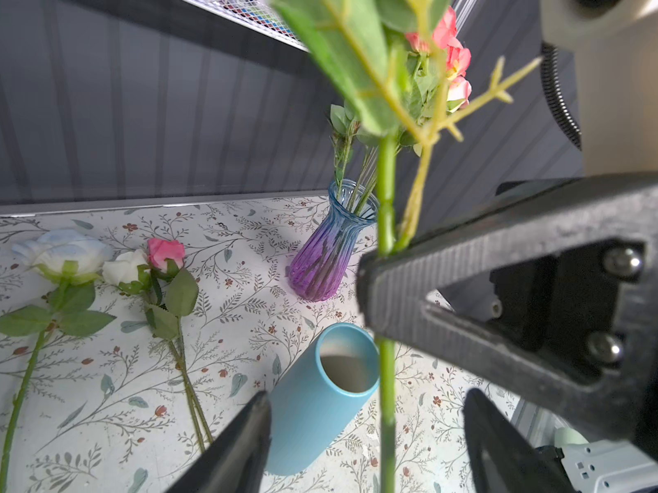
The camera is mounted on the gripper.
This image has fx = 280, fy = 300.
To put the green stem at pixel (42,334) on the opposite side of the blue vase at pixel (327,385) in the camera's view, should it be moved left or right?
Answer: right
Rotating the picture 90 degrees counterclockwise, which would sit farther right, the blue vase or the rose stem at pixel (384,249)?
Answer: the blue vase
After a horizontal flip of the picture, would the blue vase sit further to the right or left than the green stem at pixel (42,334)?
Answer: left
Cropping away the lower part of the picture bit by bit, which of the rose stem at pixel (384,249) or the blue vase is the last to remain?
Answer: the rose stem
